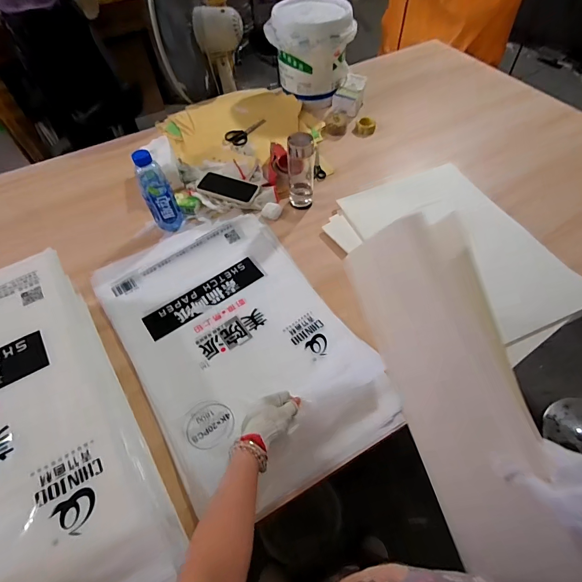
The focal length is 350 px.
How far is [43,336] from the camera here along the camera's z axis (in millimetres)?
548

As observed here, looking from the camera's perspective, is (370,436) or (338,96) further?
(338,96)

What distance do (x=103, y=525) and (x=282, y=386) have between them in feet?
1.129

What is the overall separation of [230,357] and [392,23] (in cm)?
221.2

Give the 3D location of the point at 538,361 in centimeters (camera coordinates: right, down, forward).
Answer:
(100.5, 28.8, 139.7)

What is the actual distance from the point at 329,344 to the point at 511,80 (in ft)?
4.117

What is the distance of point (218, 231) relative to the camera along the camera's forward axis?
0.878 m

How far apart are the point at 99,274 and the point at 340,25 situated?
0.983m

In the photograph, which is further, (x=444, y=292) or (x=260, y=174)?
(x=260, y=174)

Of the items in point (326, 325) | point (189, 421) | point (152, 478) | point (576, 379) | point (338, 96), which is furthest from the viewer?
point (576, 379)

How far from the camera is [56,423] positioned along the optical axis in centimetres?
46.8

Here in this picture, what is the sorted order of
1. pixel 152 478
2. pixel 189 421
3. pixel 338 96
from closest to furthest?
pixel 152 478 → pixel 189 421 → pixel 338 96

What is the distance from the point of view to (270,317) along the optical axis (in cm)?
75.1

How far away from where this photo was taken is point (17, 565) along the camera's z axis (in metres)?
0.377

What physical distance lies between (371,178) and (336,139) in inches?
7.67

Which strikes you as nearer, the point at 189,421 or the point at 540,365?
the point at 189,421

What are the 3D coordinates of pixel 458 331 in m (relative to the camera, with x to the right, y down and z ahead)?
(0.206, 0.050, 0.427)

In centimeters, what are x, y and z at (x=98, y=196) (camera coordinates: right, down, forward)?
(-53.4, -26.1, 98.1)

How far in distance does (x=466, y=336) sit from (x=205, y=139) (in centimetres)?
96.5

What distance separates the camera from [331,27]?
3.421 ft

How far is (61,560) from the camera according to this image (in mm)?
384

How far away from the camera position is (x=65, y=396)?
0.491 m

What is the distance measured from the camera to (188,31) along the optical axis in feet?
3.769
